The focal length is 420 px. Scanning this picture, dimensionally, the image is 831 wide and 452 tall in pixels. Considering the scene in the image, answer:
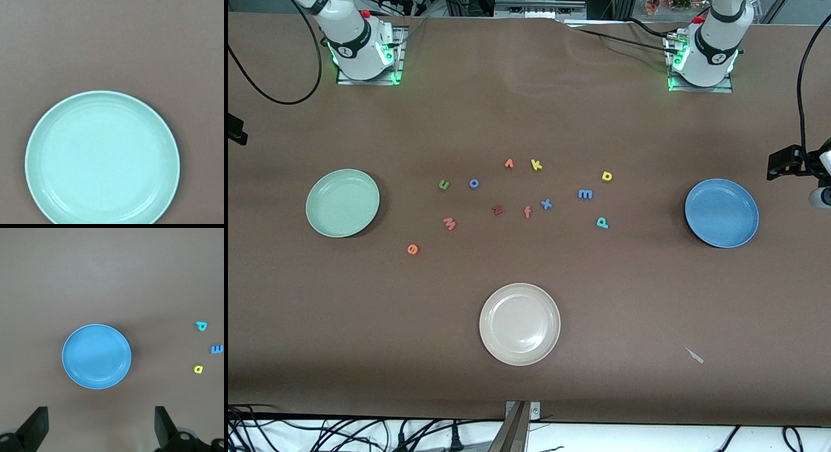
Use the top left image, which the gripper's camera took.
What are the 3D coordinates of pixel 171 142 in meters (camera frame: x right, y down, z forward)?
(0.075, 0.039, 0.525)

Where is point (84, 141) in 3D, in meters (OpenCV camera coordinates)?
(-0.035, 0.039, 0.553)

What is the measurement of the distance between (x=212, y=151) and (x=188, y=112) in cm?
6.1

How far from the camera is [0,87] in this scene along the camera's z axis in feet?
1.82

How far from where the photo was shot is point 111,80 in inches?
21.45

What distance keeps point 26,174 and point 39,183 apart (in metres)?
0.03

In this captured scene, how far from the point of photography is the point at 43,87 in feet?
1.81

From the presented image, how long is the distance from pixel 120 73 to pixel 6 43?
0.15m

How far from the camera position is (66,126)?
0.55 meters

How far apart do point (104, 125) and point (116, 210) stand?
11.8cm

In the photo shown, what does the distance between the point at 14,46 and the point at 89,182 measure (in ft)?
0.65

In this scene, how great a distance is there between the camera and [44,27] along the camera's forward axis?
1.778ft

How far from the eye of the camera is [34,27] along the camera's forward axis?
0.54 m

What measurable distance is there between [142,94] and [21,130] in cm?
16.5

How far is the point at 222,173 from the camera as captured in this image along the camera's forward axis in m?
0.55

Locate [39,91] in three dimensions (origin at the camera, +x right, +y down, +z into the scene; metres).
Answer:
(-0.092, -0.025, 0.551)

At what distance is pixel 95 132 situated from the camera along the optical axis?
21.67 inches

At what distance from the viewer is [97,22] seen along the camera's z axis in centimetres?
53.8
